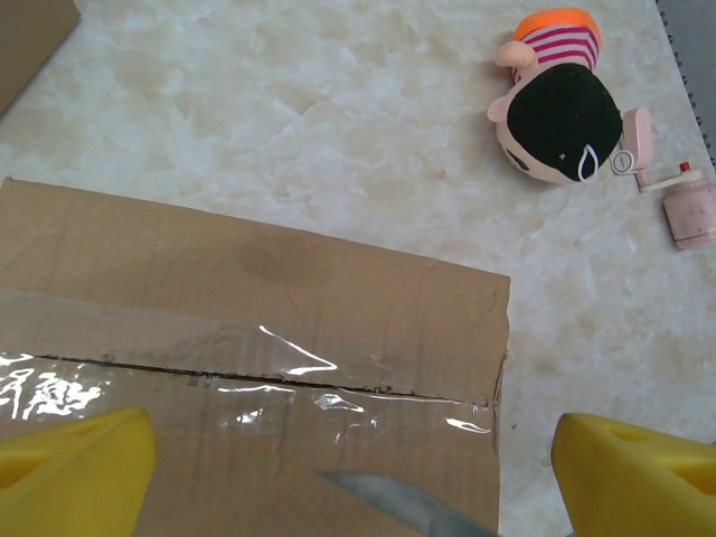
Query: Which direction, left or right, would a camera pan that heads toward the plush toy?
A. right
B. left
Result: A
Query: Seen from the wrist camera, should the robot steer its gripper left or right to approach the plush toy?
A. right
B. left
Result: A
